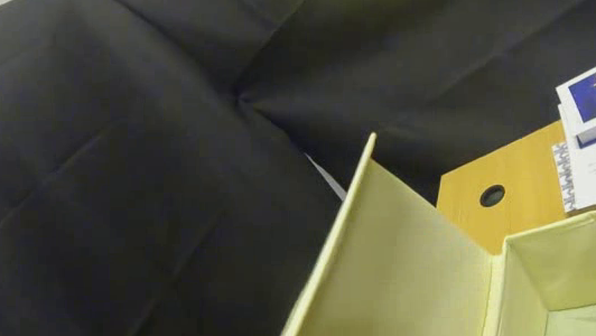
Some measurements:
### How far does the camera sit from the spot at pixel (48, 304) (inches)?
20.1 inches.

### The spot at pixel (203, 95) vs the spot at pixel (25, 211): how much deeper into the scene is the first (inches)?
14.6 inches.

### Quick one: depth of the spot at pixel (328, 173) (inches)?
43.2 inches.

### As seen in the photo, which lies farther from the camera: the spot at pixel (320, 159) or the spot at pixel (283, 213)?
The spot at pixel (320, 159).

### How distant is the spot at pixel (328, 173) from the spot at pixel (203, 95) (inches)?
17.5 inches.

